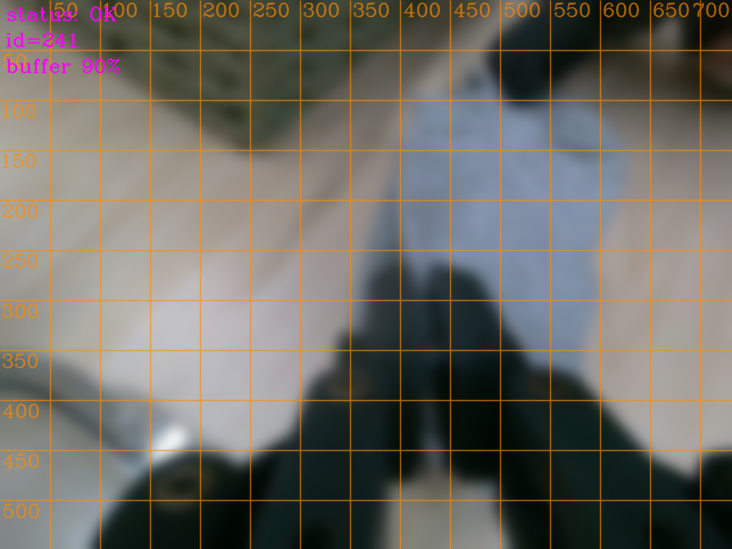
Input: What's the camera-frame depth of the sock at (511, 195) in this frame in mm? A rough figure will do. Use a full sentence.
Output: Along the camera's viewing axis, the sock at (511, 195) is 168 millimetres out.
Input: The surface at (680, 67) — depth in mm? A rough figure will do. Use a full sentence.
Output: The photo places the surface at (680, 67) at a depth of 256 millimetres.
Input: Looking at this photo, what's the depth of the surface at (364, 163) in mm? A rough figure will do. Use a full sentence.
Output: The camera sees the surface at (364, 163) at a depth of 172 millimetres.
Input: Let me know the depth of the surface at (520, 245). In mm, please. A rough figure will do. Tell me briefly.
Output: The surface at (520, 245) is at a depth of 158 millimetres.
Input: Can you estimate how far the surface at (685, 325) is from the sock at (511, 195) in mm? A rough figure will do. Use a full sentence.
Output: Taking depth into account, the sock at (511, 195) and the surface at (685, 325) are 75 millimetres apart.
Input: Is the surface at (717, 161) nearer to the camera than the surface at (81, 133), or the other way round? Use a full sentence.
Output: Weighing the surface at (81, 133) against the surface at (717, 161) for camera distance, the nearer is the surface at (81, 133).
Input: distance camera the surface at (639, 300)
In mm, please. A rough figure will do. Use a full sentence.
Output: Measured from the camera, the surface at (639, 300) is 170 millimetres away.
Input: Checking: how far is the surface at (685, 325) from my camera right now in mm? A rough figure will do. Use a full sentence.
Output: From the look of it, the surface at (685, 325) is 168 millimetres from the camera.
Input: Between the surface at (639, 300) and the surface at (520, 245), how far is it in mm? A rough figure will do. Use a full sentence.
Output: The surface at (520, 245) and the surface at (639, 300) sit about 50 millimetres from each other.
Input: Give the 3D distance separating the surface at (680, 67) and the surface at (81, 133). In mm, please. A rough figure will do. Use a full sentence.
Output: Going straight from the surface at (680, 67) to the surface at (81, 133) covers 281 millimetres.
